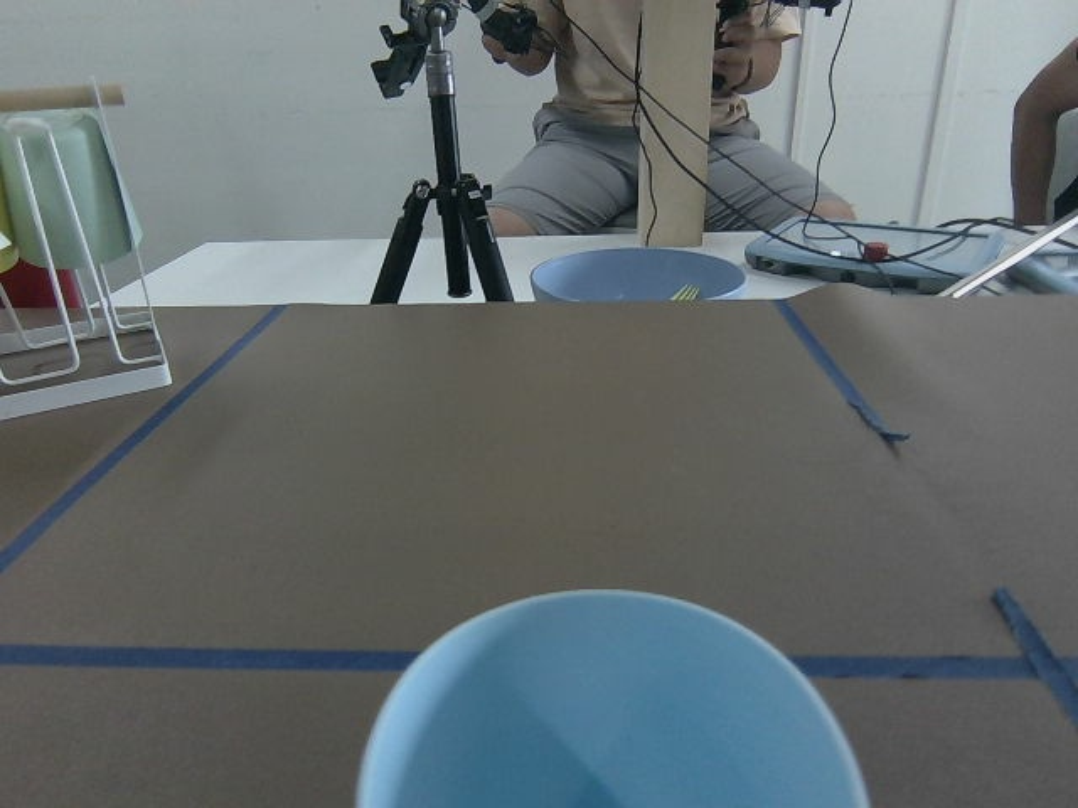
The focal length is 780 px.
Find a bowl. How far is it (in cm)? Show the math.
Pixel: (624, 273)
Edge pixels: (531, 274), (745, 274)
Size in the image = 745 - 531 = 214 px
Real size ≈ 19.7 cm
Depth = focal length · real size / size in the image = 780 · 19.7 / 214 = 71.8 cm
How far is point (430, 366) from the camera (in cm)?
51.2
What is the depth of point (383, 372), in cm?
50.5
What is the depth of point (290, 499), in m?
0.370
